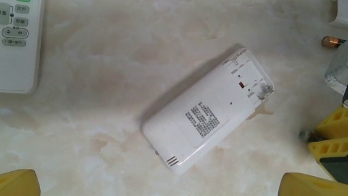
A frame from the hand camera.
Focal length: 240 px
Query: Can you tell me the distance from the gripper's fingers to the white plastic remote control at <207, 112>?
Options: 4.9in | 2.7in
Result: 4.9in
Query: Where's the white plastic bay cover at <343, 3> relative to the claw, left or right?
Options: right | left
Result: right
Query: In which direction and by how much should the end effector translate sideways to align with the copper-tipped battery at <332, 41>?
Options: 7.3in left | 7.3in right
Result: 7.3in right
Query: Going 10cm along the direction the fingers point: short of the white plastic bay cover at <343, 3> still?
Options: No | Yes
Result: Yes
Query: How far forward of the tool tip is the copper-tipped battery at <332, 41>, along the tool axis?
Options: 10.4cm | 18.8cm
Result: 18.8cm
